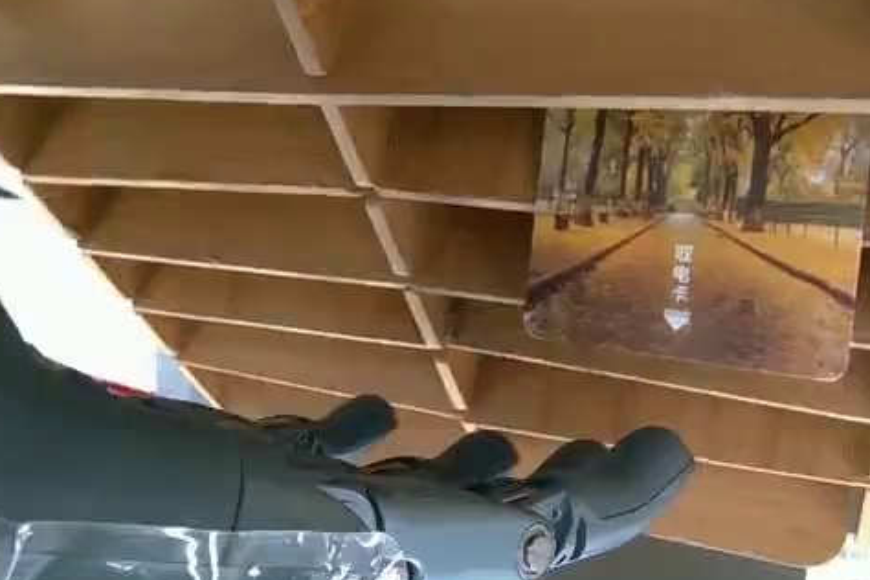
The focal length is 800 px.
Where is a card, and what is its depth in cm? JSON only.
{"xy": [702, 206], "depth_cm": 13.1}
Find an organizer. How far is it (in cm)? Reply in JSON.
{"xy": [279, 50], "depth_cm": 14.4}
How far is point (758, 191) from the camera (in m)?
0.128
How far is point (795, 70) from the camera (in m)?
0.110
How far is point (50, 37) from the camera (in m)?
0.167
